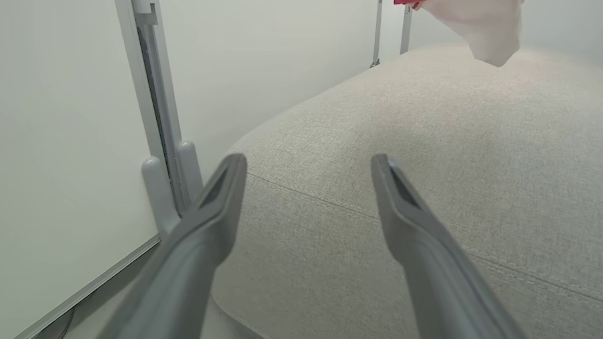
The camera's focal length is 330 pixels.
From the spot at pixel (109, 2), how far is the spot at pixel (279, 276) in mm? 458
How far is the spot at pixel (599, 166) from me, looking through this camera in mm? 299
Which lies at a shorter distance from the camera: the spot at pixel (109, 2) or the spot at pixel (298, 314)? spot at pixel (298, 314)
What's the range from the camera to the spot at pixel (311, 178) in mm? 344
